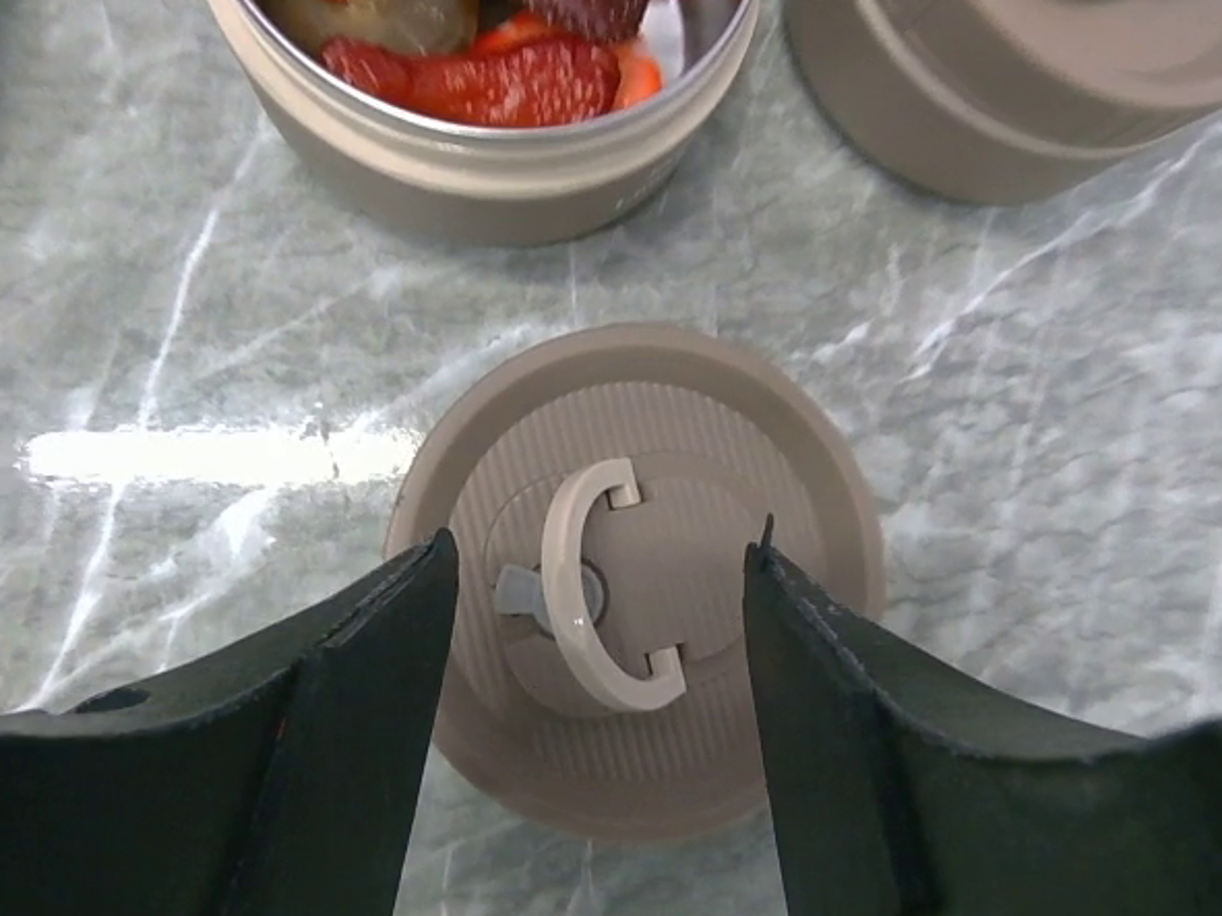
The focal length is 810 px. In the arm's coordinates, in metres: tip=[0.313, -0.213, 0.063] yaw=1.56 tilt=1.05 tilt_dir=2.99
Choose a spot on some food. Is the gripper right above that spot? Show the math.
Food: at (387, 23)
Going straight down, the gripper lands at: (585, 560)
Offset right in the picture ≈ -0.045 m
Offset up in the picture ≈ 0.114 m
Picture right, in the arm's axes = (cos(yaw), sin(yaw)) = (cos(1.56), sin(1.56)) = (0.011, 1.000)
Picture up, in the arm's axes = (-sin(yaw), cos(yaw)) = (-1.000, 0.011)
Move = offset right × picture right + offset up × picture up = -0.045 × (0.011, 1.000) + 0.114 × (-1.000, 0.011) = (-0.114, -0.044) m
Target = tip + move = (0.313, -0.213) + (-0.114, -0.044) = (0.199, -0.257) m
Distance to move = √((-0.114)² + (-0.044)²) = 0.122 m
Lined up (within 0.02 m)? 0.122 ≥ 0.02, so no
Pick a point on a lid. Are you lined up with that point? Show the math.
Lid: at (606, 472)
Going straight down, the gripper lands at: (585, 560)
Offset right in the picture ≈ 0.006 m
Offset up in the picture ≈ 0.019 m
Picture right, in the arm's axes = (cos(yaw), sin(yaw)) = (cos(1.56), sin(1.56)) = (0.011, 1.000)
Picture up, in the arm's axes = (-sin(yaw), cos(yaw)) = (-1.000, 0.011)
Move = offset right × picture right + offset up × picture up = 0.006 × (0.011, 1.000) + 0.019 × (-1.000, 0.011) = (-0.019, 0.006) m
Target = tip + move = (0.313, -0.213) + (-0.019, 0.006) = (0.294, -0.207) m
Distance to move = √((-0.019)² + 0.006²) = 0.01992 m
Lined up (within 0.02 m)? 0.01992 < 0.02, so yes
